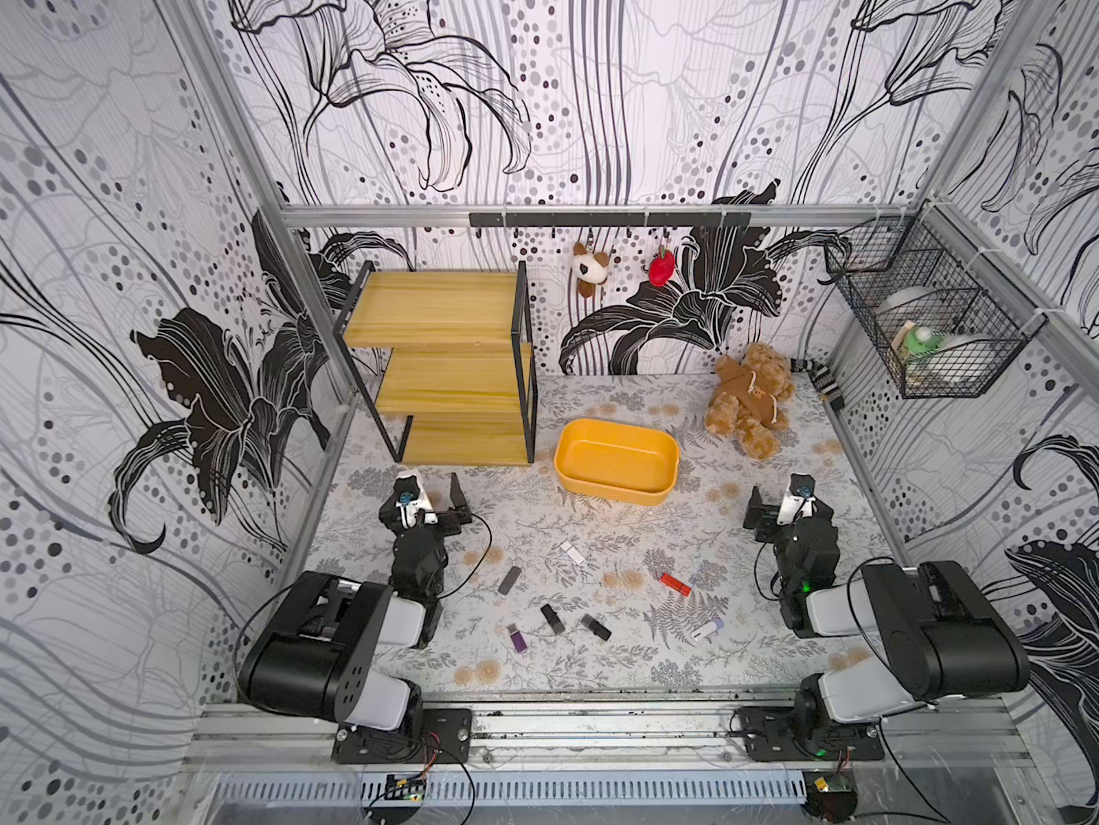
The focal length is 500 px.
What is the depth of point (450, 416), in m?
0.958
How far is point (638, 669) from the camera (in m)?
0.814
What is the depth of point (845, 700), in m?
0.612
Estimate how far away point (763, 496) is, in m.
1.023
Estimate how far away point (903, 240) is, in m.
0.963
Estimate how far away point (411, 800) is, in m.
0.735
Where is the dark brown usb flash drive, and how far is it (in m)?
(587, 620), 0.863 m
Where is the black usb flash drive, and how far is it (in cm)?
(547, 611), 87.4 cm
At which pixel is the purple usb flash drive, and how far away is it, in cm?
(518, 637), 84.7 cm
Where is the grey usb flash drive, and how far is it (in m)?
(512, 577), 0.922 m
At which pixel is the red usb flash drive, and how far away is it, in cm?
(672, 581), 90.3 cm
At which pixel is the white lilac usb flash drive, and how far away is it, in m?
(709, 628), 0.851 m
